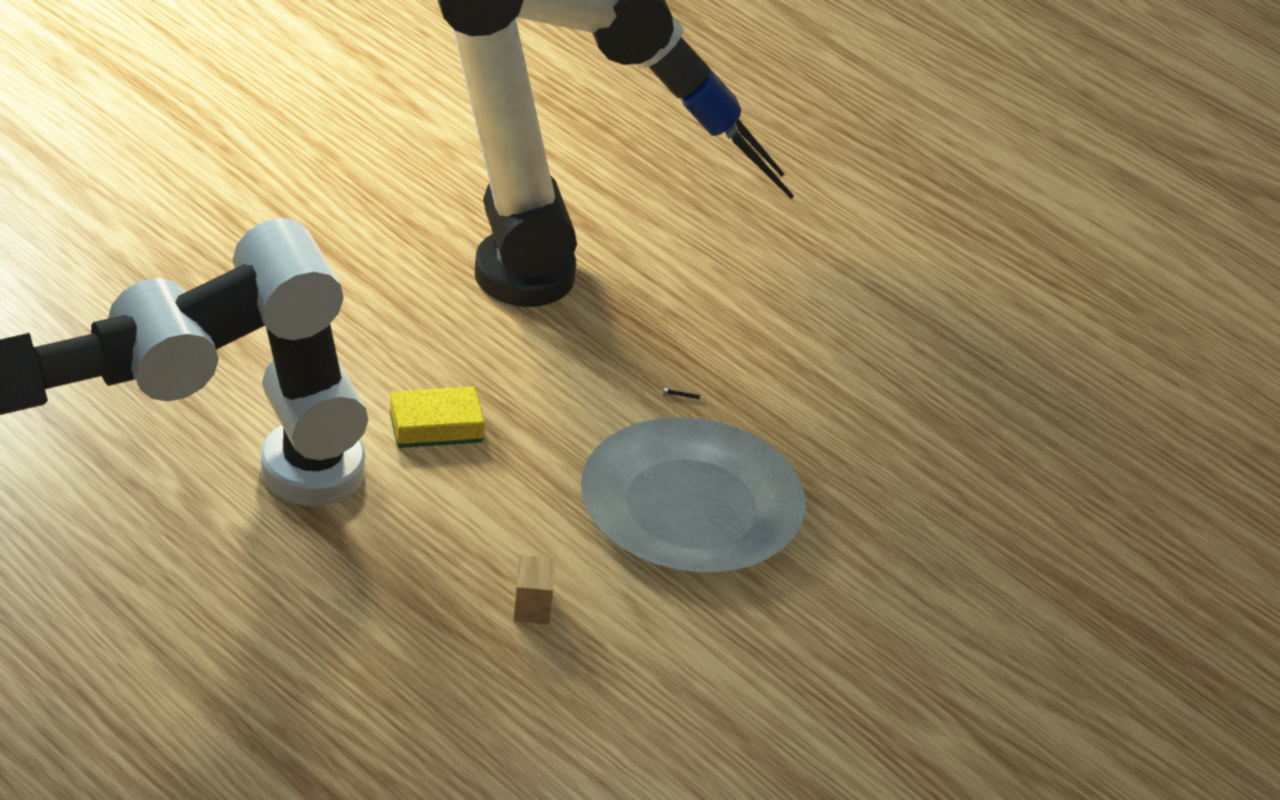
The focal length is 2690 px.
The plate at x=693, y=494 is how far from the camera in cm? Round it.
~322 centimeters
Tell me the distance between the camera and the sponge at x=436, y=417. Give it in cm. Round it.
~324 centimeters
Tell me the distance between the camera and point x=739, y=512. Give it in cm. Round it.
~321 centimeters
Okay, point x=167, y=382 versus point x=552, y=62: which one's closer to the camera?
point x=167, y=382
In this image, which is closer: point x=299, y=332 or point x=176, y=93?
point x=299, y=332
